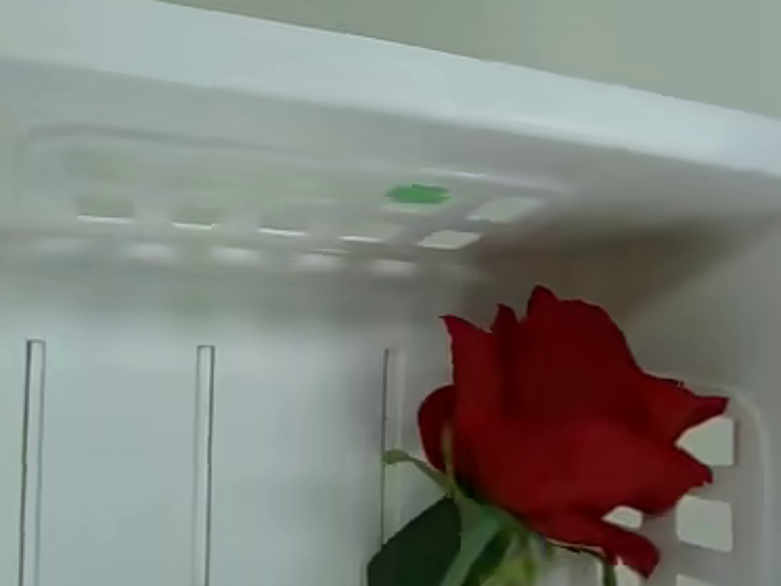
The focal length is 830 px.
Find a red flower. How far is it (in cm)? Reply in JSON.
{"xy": [560, 421], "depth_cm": 21.2}
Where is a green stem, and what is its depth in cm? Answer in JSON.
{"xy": [486, 524], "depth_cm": 23.1}
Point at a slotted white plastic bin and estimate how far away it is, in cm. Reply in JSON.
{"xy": [183, 327], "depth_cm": 24.9}
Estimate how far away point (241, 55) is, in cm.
14.8
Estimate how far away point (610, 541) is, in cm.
23.4
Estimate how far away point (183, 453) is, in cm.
24.8
